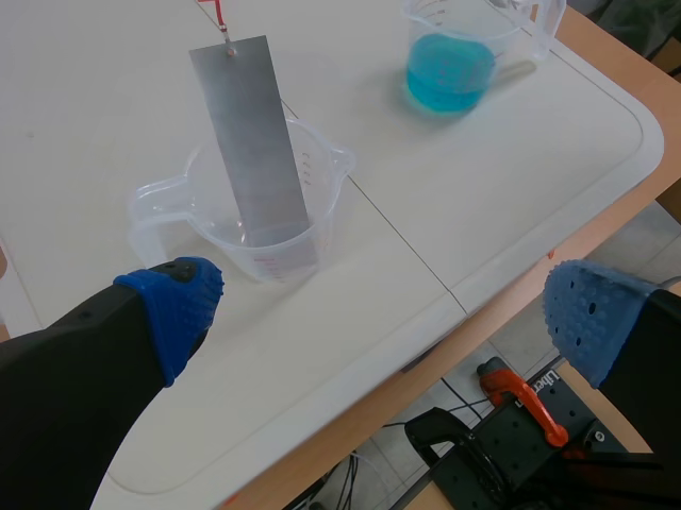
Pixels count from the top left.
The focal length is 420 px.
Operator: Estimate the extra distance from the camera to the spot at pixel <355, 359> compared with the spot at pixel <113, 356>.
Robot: 206 millimetres
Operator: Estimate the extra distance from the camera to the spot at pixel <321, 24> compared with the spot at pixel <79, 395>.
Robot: 351 millimetres
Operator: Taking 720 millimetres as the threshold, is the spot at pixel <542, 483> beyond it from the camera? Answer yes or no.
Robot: no
